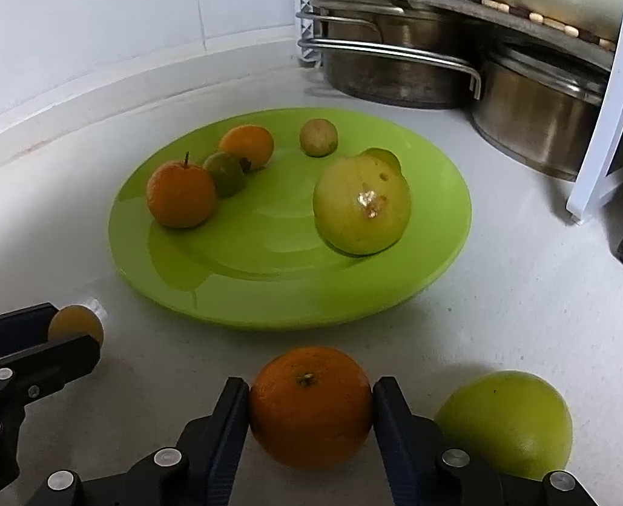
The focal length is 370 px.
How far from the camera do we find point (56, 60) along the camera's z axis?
0.321 metres

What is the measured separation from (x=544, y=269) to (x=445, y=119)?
206 millimetres

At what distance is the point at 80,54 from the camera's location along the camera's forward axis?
1.097ft

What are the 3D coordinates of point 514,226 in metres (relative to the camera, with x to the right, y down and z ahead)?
(0.132, -0.020, 0.219)

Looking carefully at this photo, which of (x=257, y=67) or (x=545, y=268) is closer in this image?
(x=545, y=268)

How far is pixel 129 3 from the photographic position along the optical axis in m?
0.327

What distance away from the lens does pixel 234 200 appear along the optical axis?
233 millimetres

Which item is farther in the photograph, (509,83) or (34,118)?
(34,118)

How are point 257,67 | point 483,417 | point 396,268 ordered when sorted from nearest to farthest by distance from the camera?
1. point 483,417
2. point 396,268
3. point 257,67

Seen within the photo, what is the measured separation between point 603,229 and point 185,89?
46.3cm

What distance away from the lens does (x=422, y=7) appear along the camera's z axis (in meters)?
0.270

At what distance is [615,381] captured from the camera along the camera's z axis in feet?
0.439

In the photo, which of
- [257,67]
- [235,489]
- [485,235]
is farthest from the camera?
[257,67]

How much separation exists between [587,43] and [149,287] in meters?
0.282

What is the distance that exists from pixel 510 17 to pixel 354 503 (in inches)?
11.19

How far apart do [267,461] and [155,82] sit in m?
0.431

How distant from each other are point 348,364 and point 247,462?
5.6 centimetres

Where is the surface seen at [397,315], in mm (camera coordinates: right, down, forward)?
(40, 29, 170)

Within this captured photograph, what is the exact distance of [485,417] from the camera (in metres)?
0.091

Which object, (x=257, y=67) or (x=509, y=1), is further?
(x=257, y=67)

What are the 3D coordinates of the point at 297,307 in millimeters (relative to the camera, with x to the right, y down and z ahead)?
(-6, 23, 155)

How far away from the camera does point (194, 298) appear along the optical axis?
159 mm

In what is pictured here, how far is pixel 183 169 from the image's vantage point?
195 millimetres
